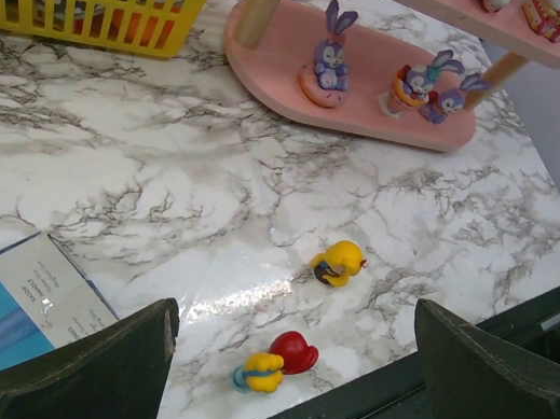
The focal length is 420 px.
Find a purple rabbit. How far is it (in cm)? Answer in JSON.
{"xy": [450, 101], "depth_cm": 54.7}
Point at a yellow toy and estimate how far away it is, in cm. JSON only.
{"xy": [342, 261], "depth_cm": 39.3}
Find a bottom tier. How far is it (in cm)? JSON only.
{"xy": [268, 69], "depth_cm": 46.5}
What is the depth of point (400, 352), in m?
0.451
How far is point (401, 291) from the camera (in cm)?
48.3
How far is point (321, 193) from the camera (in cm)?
47.6
